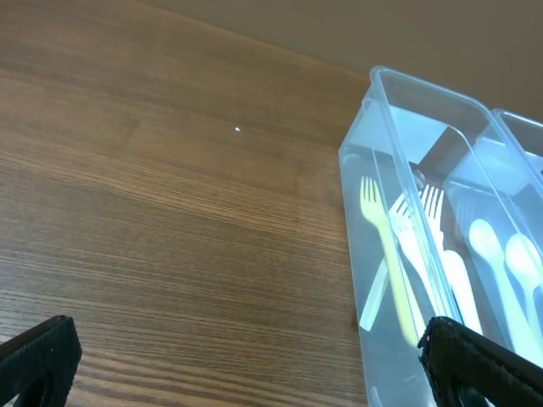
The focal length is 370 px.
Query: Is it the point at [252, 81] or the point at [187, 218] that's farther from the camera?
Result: point at [252, 81]
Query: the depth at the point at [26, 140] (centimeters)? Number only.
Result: 28.7
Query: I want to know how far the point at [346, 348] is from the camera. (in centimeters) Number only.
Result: 25.2
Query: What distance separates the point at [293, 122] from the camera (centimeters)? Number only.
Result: 42.9
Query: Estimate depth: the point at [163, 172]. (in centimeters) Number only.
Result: 31.0
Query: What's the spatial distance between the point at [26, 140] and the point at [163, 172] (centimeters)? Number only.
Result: 11.2
